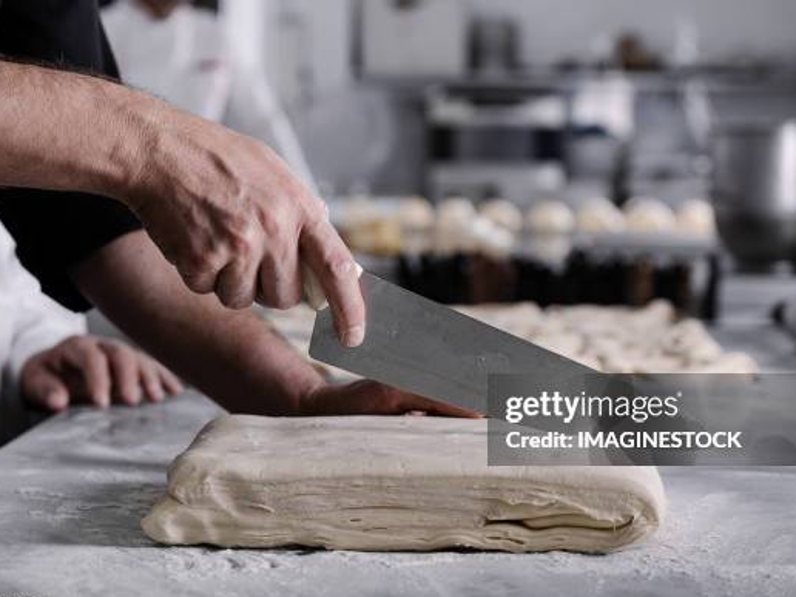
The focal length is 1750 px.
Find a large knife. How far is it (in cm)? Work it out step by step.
Position in the image: (429, 347)
Endpoints: (315, 323), (593, 372)
Size in the image = √((593 - 315)² + (372 - 323)²) = 282 px
Real size ≈ 17.2 cm
Distance from the camera = focal length · real size / size in the image = 1750 · 17.2 / 282 = 106.7 cm
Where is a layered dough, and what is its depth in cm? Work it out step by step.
Position in the image: (392, 489)
Endpoints: (170, 480), (661, 503)
Size in the image = √((661 - 170)² + (503 - 480)²) = 492 px
Real size ≈ 28.3 cm
Distance from the camera = focal length · real size / size in the image = 1750 · 28.3 / 492 = 100.7 cm
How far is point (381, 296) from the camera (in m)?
1.05
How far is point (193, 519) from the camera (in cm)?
100.5
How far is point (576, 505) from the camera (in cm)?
100.1
